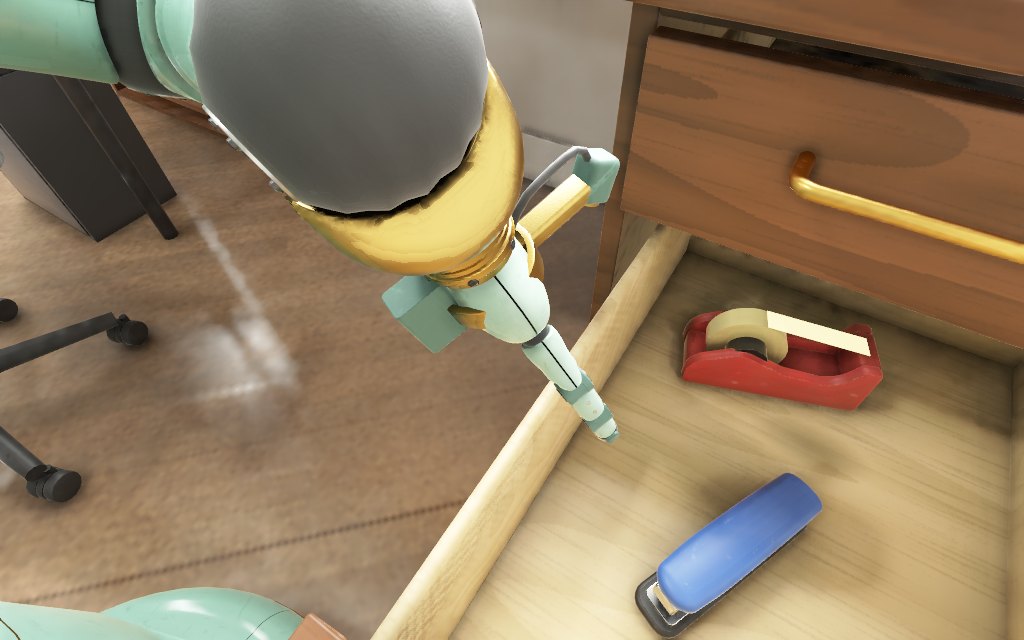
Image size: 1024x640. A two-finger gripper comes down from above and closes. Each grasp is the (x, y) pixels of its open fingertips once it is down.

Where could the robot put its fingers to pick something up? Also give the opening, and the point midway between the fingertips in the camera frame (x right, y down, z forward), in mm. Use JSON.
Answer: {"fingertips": [[703, 510], [768, 583]], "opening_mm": 58, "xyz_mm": [155, 157, 368]}

